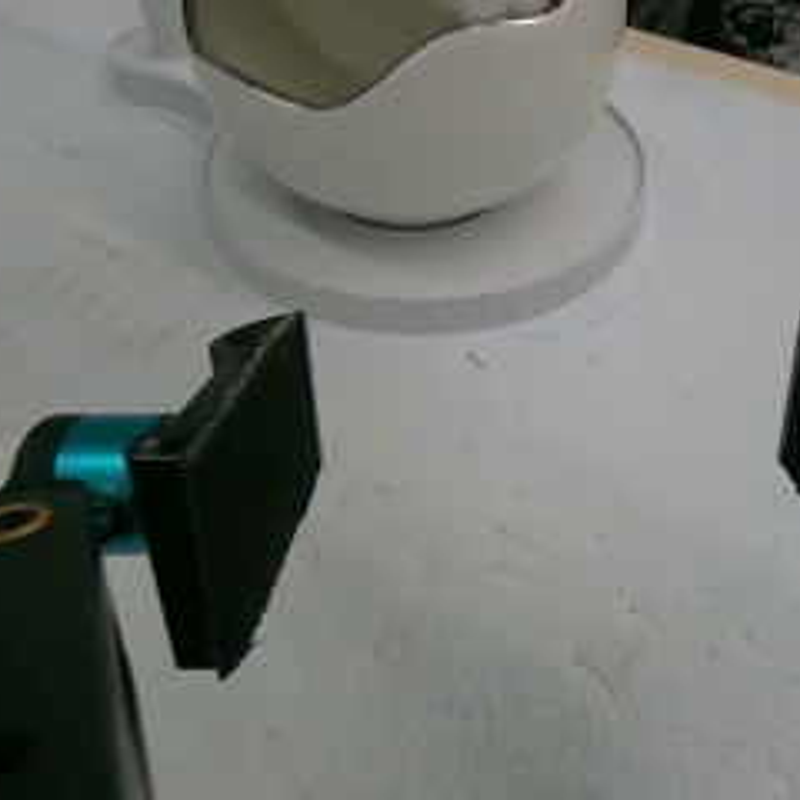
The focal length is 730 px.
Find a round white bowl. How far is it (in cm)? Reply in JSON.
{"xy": [438, 145], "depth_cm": 19.6}
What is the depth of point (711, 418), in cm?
21.4
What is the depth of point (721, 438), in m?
0.210
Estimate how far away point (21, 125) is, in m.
0.306
